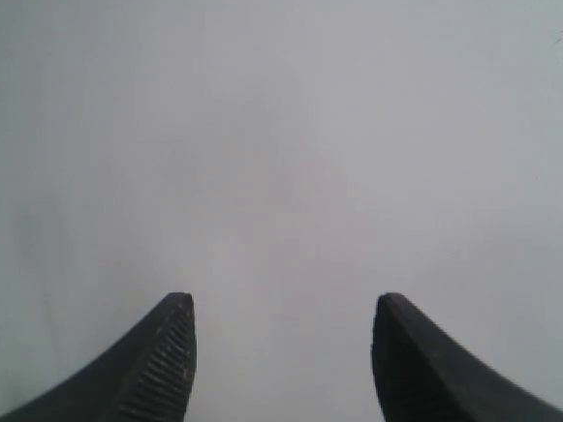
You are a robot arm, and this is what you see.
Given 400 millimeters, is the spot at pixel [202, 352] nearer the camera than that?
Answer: No
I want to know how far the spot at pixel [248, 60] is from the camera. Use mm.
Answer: 534 millimeters
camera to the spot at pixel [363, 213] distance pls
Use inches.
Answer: 19.7 inches
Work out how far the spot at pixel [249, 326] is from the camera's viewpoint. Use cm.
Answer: 56.4 centimeters
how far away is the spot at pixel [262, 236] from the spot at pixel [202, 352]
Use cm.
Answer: 16.9 centimeters
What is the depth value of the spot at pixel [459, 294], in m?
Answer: 0.471 meters
